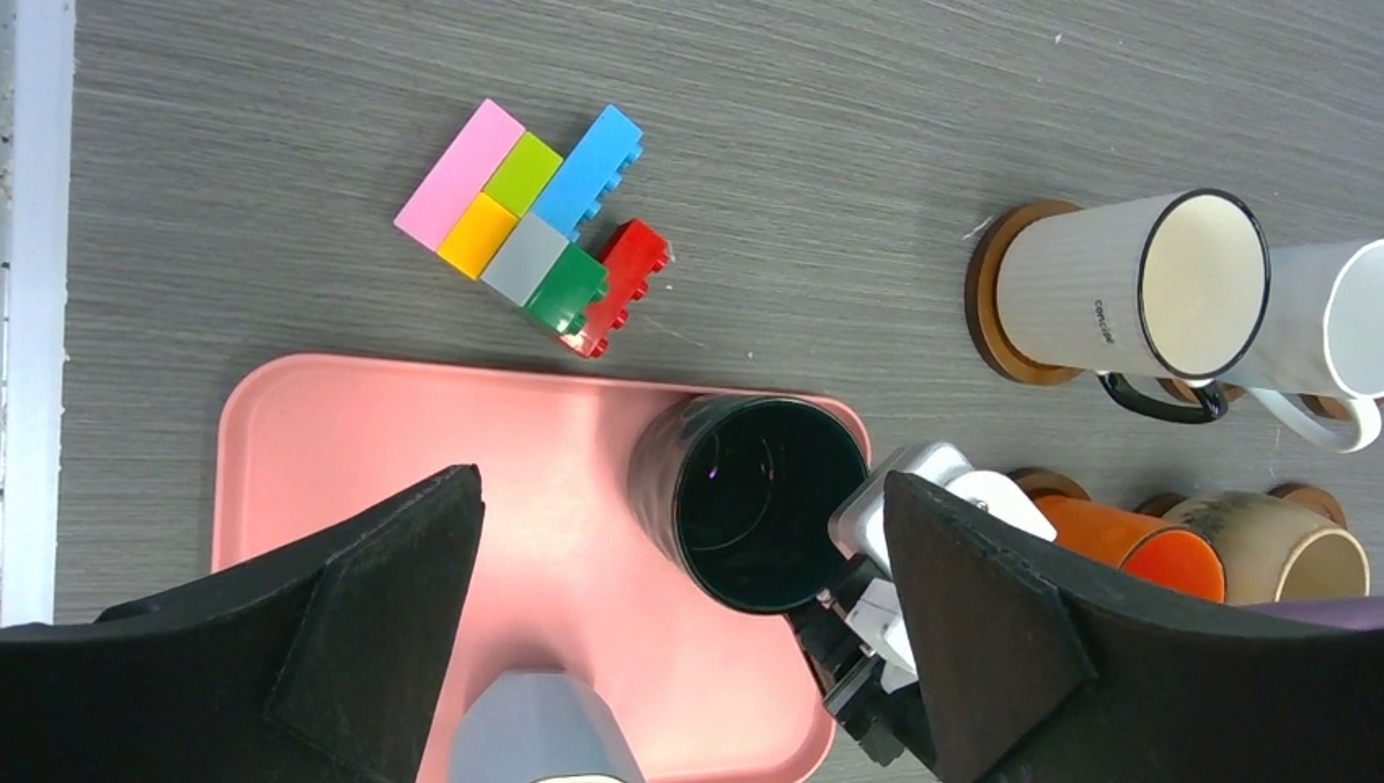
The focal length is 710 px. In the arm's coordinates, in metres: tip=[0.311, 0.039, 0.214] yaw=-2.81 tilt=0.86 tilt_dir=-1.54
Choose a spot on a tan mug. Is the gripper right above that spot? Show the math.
Tan mug: at (1295, 558)
Going straight down, the gripper lands at: (549, 408)
Offset right in the picture ≈ 0.389 m
Offset up in the picture ≈ -0.085 m
Picture right, in the arm's axes = (cos(yaw), sin(yaw)) = (cos(-2.81), sin(-2.81)) = (-0.946, -0.326)
Picture up, in the arm's axes = (-sin(yaw), cos(yaw)) = (0.326, -0.946)
Move = offset right × picture right + offset up × picture up = 0.389 × (-0.946, -0.326) + (-0.085) × (0.326, -0.946) = (-0.396, -0.046) m
New position = tip + move = (0.311, 0.039) + (-0.396, -0.046) = (-0.085, -0.007) m
Distance to move = √((-0.396)² + (-0.046)²) = 0.399 m
Lined up (within 0.02 m)? 0.399 ≥ 0.02, so no
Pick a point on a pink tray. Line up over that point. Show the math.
Pink tray: at (343, 424)
Going straight down, the gripper lands at: (549, 408)
Offset right in the picture ≈ -0.090 m
Offset up in the picture ≈ -0.005 m
Picture right, in the arm's axes = (cos(yaw), sin(yaw)) = (cos(-2.81), sin(-2.81)) = (-0.946, -0.326)
Picture up, in the arm's axes = (-sin(yaw), cos(yaw)) = (0.326, -0.946)
Move = offset right × picture right + offset up × picture up = -0.090 × (-0.946, -0.326) + (-0.005) × (0.326, -0.946) = (0.084, 0.034) m
New position = tip + move = (0.311, 0.039) + (0.084, 0.034) = (0.395, 0.073) m
Distance to move = √(0.084² + 0.034²) = 0.091 m
Already lined up (within 0.02 m)? 0.091 ≥ 0.02, so no
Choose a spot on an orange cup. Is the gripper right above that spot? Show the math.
Orange cup: at (1151, 547)
Going straight down, the gripper lands at: (549, 408)
Offset right in the picture ≈ 0.292 m
Offset up in the picture ≈ -0.072 m
Picture right, in the arm's axes = (cos(yaw), sin(yaw)) = (cos(-2.81), sin(-2.81)) = (-0.946, -0.326)
Picture up, in the arm's axes = (-sin(yaw), cos(yaw)) = (0.326, -0.946)
Move = offset right × picture right + offset up × picture up = 0.292 × (-0.946, -0.326) + (-0.072) × (0.326, -0.946) = (-0.300, -0.027) m
New position = tip + move = (0.311, 0.039) + (-0.300, -0.027) = (0.011, 0.012) m
Distance to move = √((-0.300)² + (-0.027)²) = 0.301 m
Lined up (within 0.02 m)? 0.301 ≥ 0.02, so no
